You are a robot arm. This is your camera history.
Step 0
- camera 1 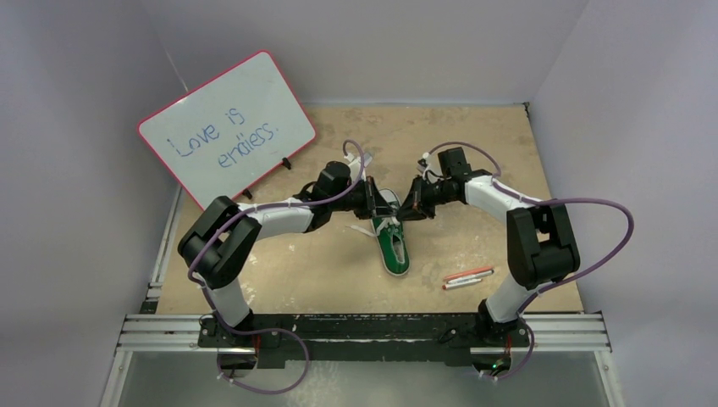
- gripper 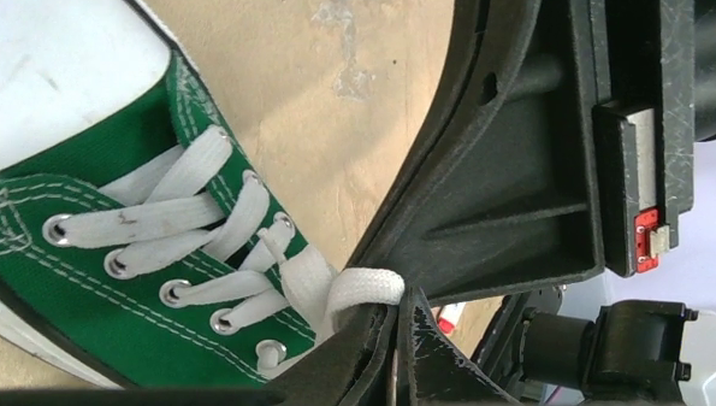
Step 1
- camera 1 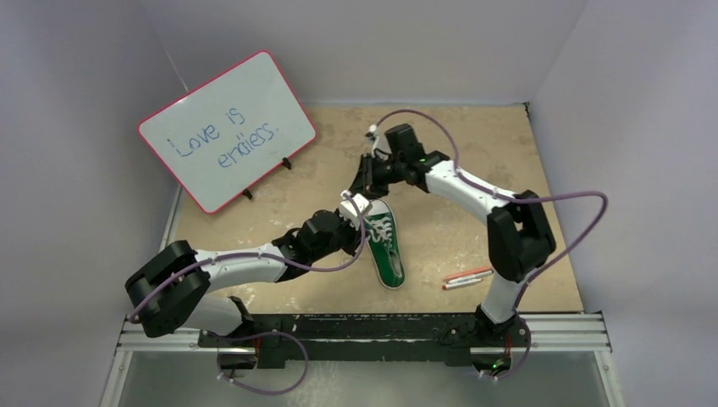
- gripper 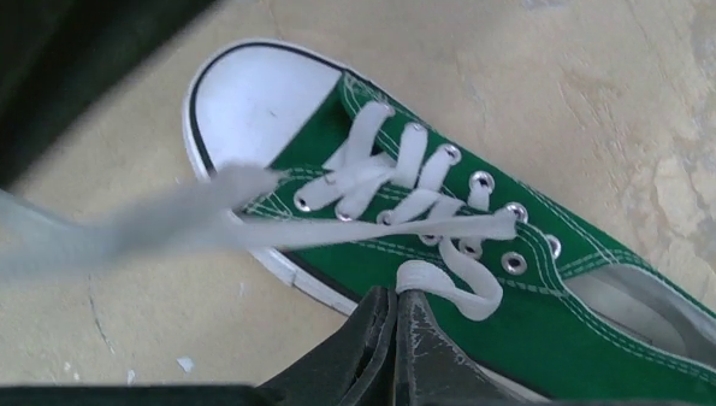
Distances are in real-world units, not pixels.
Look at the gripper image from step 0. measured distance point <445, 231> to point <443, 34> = 24.7 cm
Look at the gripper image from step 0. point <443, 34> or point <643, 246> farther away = point <443, 34>
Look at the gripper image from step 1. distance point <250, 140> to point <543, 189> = 14.3 cm
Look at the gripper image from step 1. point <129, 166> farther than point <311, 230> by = 5.0 cm
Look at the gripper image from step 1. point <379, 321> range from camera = 11.1 cm
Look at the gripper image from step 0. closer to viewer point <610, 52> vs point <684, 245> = point <610, 52>
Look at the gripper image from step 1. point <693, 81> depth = 27.8 cm
